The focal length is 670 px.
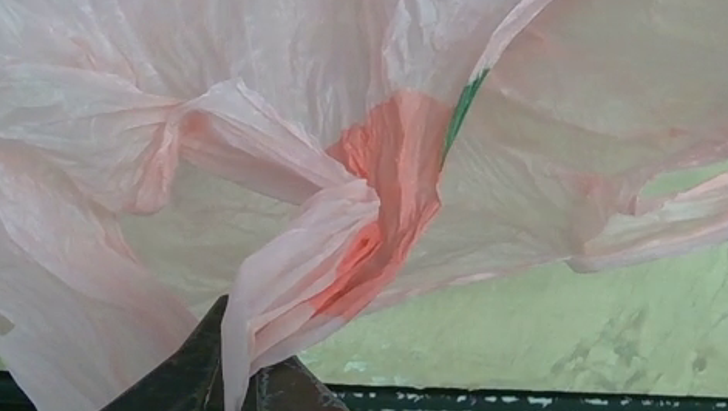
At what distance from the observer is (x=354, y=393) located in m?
0.36

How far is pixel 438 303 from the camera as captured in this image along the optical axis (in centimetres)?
37.5

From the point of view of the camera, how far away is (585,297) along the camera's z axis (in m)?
0.42

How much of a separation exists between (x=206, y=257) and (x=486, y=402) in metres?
0.20

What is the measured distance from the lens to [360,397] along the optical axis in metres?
0.36

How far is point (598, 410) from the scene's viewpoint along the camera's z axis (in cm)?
44.3

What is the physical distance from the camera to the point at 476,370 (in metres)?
0.40

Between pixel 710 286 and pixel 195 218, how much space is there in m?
0.35

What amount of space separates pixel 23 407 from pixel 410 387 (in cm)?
20.4

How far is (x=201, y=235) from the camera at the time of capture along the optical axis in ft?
0.99

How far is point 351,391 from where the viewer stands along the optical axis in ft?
1.19

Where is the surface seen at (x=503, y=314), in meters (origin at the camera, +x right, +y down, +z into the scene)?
(0.079, 0.063, 0.397)

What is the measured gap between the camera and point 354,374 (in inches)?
14.28

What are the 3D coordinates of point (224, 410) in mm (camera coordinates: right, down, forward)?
(-18, 27, 85)

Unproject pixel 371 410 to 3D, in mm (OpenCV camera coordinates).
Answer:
(3, 112, 368)

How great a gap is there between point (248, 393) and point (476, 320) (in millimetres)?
312
